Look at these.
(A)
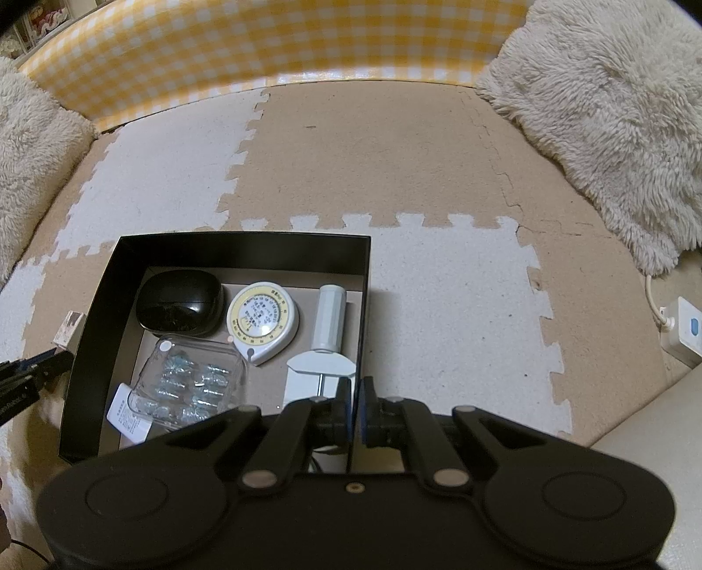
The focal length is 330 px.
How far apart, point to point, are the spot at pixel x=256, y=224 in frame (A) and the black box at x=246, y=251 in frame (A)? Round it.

8 centimetres

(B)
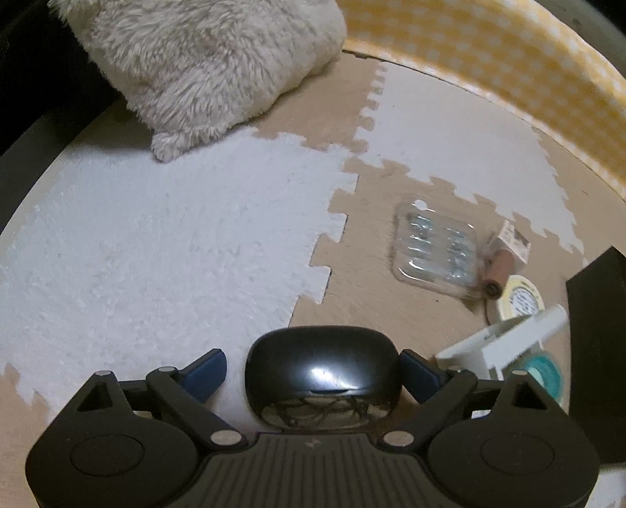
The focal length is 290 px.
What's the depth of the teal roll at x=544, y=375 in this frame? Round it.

14 centimetres

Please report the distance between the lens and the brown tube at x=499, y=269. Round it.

17 centimetres

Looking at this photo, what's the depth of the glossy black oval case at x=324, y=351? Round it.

12 centimetres

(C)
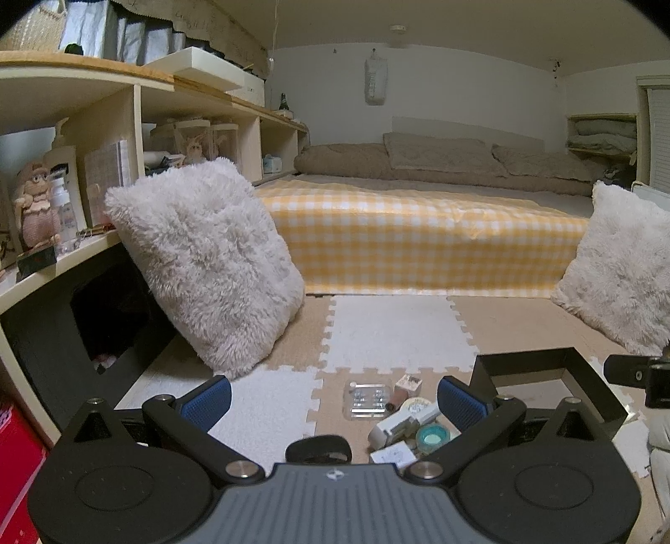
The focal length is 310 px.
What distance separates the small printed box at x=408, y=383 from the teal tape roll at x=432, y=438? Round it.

11 centimetres

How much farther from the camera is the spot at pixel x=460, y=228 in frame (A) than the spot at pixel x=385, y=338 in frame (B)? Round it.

14 centimetres

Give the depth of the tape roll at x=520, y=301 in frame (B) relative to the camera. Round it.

17 centimetres

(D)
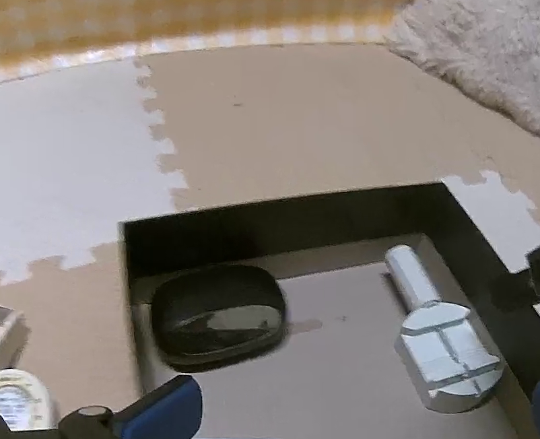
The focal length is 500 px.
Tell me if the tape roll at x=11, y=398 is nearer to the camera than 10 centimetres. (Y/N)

N

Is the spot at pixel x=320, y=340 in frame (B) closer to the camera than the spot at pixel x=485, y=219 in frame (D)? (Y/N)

Y

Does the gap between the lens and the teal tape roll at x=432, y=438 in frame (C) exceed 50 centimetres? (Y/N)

N

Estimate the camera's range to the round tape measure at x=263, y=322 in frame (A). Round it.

22 centimetres

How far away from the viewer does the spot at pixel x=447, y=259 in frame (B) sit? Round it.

20 centimetres

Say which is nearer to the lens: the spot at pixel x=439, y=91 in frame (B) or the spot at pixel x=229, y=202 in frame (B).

The spot at pixel x=229, y=202 in frame (B)

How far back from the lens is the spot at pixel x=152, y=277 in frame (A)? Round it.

23 centimetres

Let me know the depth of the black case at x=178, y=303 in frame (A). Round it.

22 centimetres

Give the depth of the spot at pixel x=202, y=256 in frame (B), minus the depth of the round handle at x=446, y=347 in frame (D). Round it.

-9 centimetres

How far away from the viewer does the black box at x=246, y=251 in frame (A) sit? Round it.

21 centimetres

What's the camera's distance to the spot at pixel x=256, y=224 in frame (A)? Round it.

28 centimetres

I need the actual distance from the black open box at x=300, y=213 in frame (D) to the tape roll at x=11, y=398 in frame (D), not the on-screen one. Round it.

19 centimetres

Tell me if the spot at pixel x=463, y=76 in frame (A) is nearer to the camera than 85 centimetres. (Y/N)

Y

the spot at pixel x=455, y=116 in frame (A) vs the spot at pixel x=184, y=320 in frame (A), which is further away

The spot at pixel x=455, y=116 in frame (A)

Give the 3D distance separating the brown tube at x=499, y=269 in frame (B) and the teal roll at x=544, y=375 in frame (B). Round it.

8 centimetres

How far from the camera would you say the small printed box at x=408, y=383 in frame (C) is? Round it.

44 centimetres

